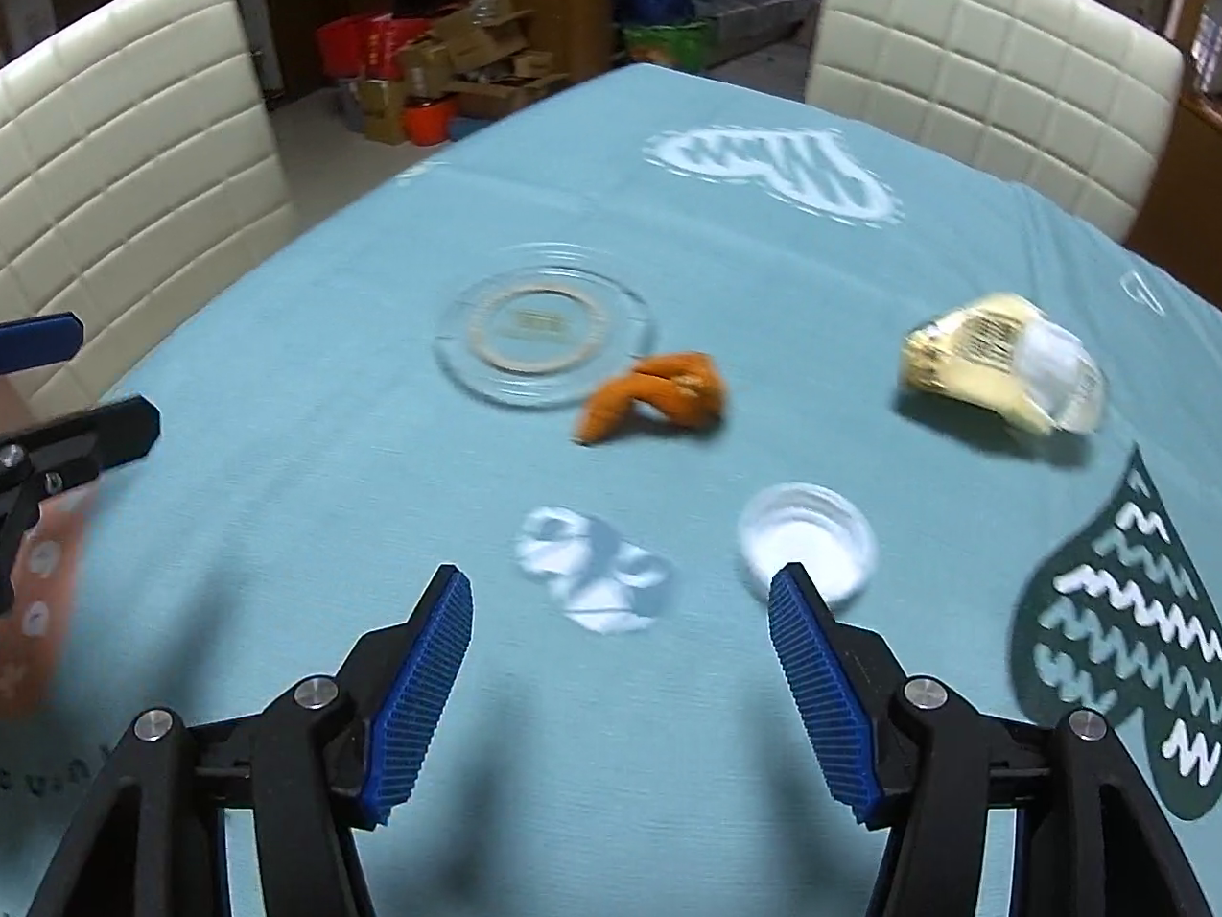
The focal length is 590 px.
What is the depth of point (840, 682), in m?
0.079
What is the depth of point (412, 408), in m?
0.212
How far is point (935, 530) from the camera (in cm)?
18.2
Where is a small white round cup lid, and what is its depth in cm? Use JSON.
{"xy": [804, 524], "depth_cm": 17.8}
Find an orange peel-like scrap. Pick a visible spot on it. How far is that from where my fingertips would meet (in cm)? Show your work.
Where the fingertips would meet: pixel (624, 599), depth ≈ 12.9 cm
Orange peel-like scrap: pixel (681, 386), depth ≈ 19.9 cm
Ahead = object depth − fingertip depth = 19.9 − 12.9 = 7.0 cm
Right of the fingertips ≈ 2.0 cm
Down from the fingertips ≈ -5.3 cm
Straight-line distance = √(ahead² + right² + down²) = √(7.0² + 2.0² + (-5.3)²) = 9.0 cm
